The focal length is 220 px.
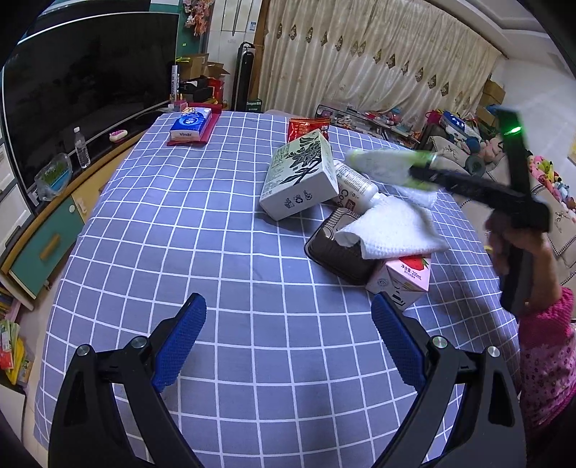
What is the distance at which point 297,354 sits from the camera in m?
0.147

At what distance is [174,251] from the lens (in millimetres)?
184

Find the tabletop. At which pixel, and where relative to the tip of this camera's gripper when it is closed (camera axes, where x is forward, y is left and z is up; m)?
(180, 234), offset (0.067, 0.102, 0.037)

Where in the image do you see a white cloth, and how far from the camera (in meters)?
[392,225], 0.190 meters

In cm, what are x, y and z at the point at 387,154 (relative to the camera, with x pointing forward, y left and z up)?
(24.2, -12.7, 10.3)

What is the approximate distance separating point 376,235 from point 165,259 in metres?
0.182

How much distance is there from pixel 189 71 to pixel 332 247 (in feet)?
6.587

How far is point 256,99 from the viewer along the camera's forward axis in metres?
2.360

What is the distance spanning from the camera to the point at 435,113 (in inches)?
75.00

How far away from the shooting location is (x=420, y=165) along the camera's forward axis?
8.11 inches

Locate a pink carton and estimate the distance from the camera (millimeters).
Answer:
(403, 277), 163 millimeters

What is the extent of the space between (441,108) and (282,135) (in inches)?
115.87

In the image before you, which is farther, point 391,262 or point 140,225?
point 140,225

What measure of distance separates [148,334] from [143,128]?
1.495 meters

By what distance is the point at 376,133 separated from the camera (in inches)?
85.65

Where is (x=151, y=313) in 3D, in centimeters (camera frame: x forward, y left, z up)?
(14.1, 10.4, -5.9)

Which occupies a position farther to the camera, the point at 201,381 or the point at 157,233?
the point at 157,233

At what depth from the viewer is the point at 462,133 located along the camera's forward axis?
157.6 centimetres

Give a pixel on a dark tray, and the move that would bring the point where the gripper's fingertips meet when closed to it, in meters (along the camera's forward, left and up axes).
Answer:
(337, 252), offset (0.065, -0.046, 0.021)

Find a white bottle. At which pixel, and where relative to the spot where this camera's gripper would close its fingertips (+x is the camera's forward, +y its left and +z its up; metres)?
(355, 185), offset (0.108, -0.079, 0.093)

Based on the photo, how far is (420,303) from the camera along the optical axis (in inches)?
7.66

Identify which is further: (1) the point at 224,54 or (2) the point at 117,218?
(1) the point at 224,54

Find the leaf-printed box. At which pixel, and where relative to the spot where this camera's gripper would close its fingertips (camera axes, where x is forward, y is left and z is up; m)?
(301, 178), offset (0.069, -0.014, 0.089)
